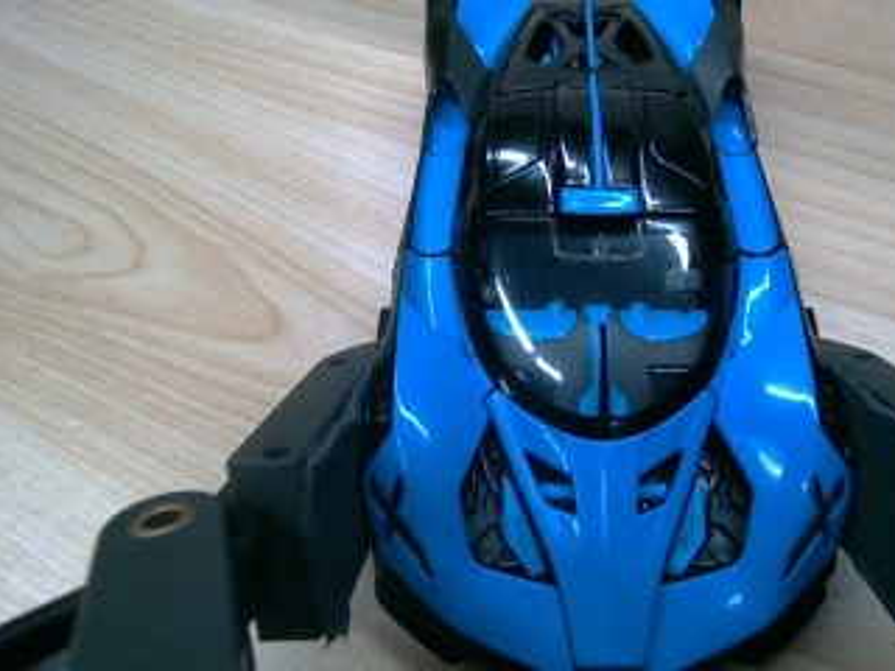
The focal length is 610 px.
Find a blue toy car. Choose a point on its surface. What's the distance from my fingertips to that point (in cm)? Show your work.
Where the fingertips would meet: at (589, 370), depth ≈ 11.2 cm
Blue toy car: at (605, 479), depth ≈ 7.0 cm
Ahead = object depth - fingertip depth = 7.0 - 11.2 = -4.2 cm
Right of the fingertips ≈ -0.1 cm
Down from the fingertips ≈ 1.0 cm
Total distance = √(ahead² + right² + down²) = √((-4.2)² + (-0.1)² + 1.0²) = 4.3 cm
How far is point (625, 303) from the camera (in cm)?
7.9
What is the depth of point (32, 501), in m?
0.102
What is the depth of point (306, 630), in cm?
6.3
